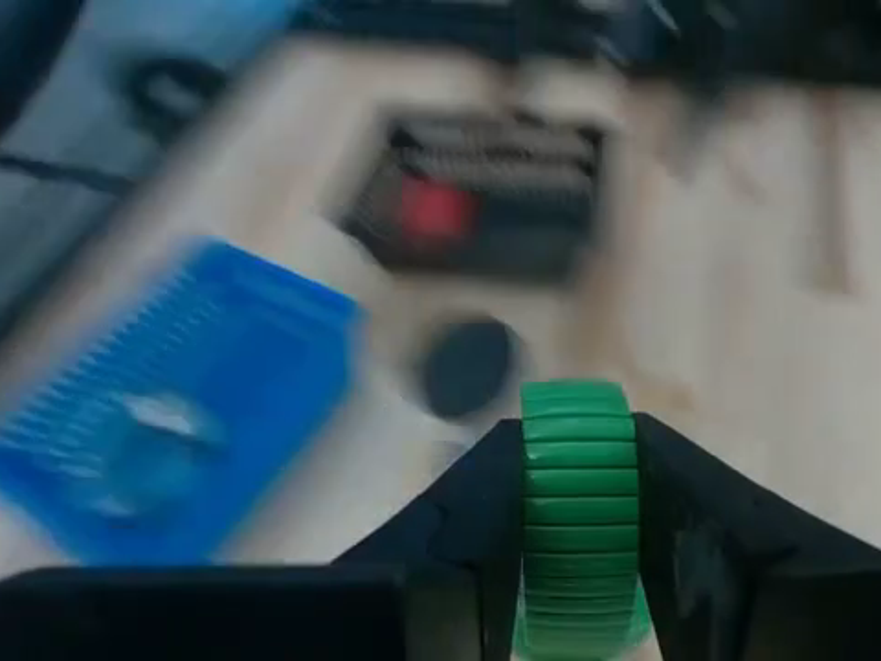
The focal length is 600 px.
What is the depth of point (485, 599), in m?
0.062
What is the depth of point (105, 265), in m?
0.395
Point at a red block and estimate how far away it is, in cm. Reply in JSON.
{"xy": [430, 212], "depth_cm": 38.8}
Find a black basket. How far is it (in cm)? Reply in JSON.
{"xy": [479, 191], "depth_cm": 40.8}
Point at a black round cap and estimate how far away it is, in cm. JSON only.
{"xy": [468, 364], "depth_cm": 21.8}
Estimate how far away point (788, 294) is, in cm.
35.1
